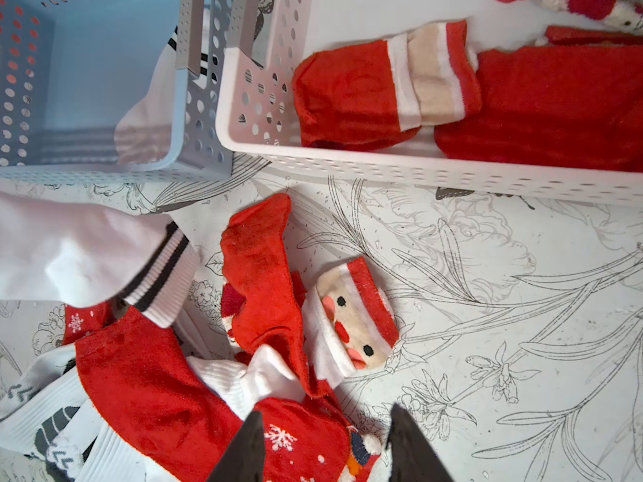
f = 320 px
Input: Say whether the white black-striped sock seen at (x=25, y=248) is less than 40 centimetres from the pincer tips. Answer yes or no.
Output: yes
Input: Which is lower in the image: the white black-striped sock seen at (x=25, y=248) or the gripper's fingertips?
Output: the gripper's fingertips
